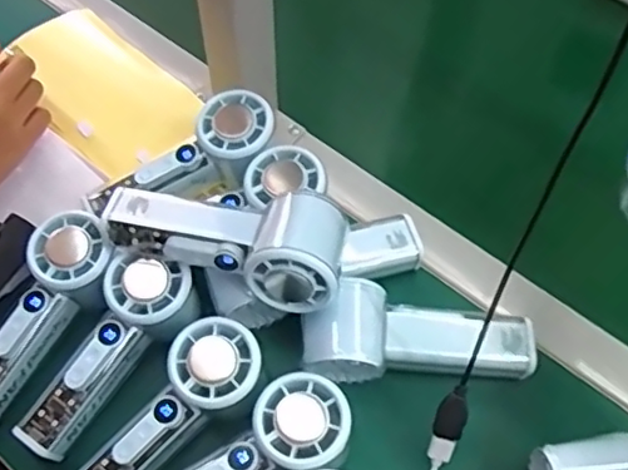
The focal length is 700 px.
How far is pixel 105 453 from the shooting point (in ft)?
1.370

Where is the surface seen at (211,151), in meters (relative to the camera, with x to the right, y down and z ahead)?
(-0.074, -0.060, 0.503)

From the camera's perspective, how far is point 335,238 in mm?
444

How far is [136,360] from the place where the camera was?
0.465m

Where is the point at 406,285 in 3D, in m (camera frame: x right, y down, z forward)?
(0.068, 0.037, 0.517)

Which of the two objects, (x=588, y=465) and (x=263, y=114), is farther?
(x=263, y=114)

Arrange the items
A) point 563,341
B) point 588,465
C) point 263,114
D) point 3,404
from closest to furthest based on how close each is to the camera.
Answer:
point 588,465
point 3,404
point 263,114
point 563,341

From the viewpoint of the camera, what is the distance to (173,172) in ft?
1.670

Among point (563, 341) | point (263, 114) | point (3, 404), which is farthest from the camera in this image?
point (563, 341)

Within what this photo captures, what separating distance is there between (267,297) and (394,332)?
0.285 feet

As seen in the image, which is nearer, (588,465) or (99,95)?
(588,465)

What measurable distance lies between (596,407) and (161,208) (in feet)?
1.003

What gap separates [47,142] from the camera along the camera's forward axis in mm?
548

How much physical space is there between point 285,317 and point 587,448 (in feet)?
0.692

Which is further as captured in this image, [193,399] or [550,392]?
[550,392]

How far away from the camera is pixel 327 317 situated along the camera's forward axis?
447 millimetres

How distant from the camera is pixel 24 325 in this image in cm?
45.4

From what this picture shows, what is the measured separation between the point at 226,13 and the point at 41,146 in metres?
0.188

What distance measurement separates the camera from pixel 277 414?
1.343 feet

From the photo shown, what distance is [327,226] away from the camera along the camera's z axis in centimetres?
44.3

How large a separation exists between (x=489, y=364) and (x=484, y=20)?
0.521 m

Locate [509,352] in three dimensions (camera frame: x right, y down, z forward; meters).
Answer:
(0.128, 0.077, 0.463)

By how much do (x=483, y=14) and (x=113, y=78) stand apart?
0.440m
